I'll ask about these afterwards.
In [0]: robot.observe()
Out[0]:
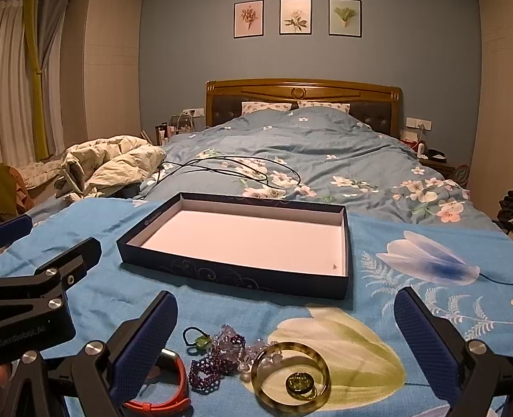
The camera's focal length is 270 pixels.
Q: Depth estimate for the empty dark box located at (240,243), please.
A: approx. 0.38 m
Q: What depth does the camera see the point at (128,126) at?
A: approx. 2.69 m
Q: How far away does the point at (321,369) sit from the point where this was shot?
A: approx. 0.19 m
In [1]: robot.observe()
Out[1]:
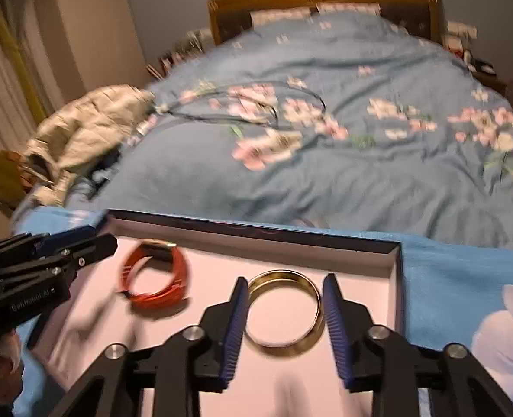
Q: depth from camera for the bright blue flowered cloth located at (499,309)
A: approx. 0.13 m
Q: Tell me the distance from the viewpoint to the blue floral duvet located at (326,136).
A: approx. 0.54 m
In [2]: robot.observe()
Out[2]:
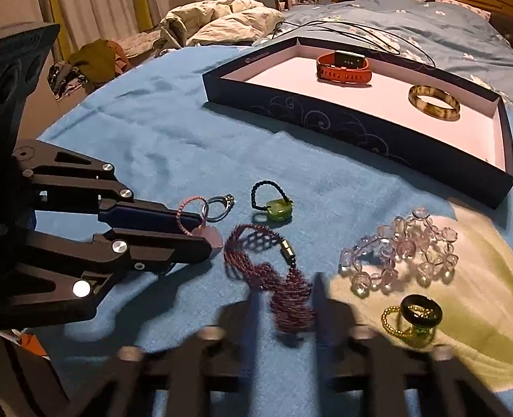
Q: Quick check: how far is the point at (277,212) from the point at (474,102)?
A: approx. 0.29 m
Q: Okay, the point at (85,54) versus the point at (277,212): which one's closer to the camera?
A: the point at (277,212)
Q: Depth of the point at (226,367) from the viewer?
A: approx. 0.07 m
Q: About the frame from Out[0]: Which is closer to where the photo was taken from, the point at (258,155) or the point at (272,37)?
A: the point at (258,155)
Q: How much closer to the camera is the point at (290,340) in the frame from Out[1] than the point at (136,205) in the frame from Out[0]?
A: 0.34 m
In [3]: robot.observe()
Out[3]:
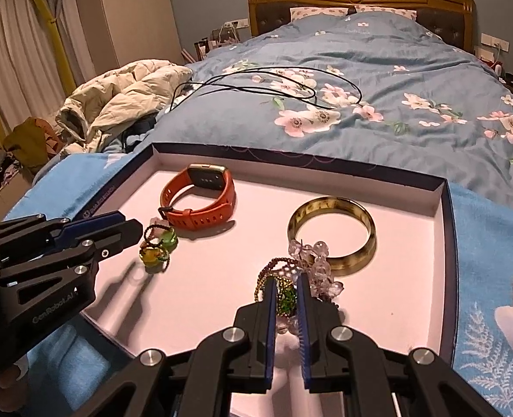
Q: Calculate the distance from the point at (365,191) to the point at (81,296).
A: approx. 0.20 m
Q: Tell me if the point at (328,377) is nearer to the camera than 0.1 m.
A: yes
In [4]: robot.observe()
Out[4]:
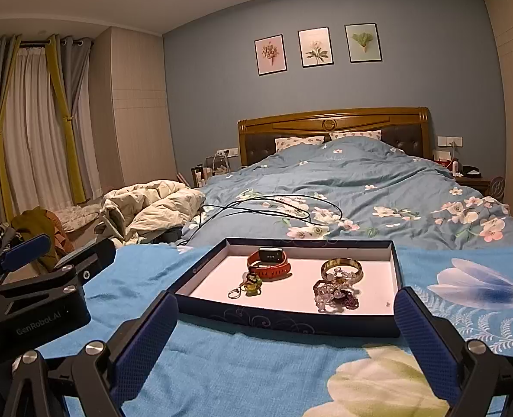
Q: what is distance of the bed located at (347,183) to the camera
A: approx. 1.25 m
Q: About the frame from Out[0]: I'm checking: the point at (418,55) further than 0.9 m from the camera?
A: yes
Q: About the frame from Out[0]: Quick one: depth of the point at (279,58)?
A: approx. 2.20 m
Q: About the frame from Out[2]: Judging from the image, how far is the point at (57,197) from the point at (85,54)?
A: approx. 2.16 m
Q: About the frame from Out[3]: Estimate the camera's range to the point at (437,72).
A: approx. 0.74 m
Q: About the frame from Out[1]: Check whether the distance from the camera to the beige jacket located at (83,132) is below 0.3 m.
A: no
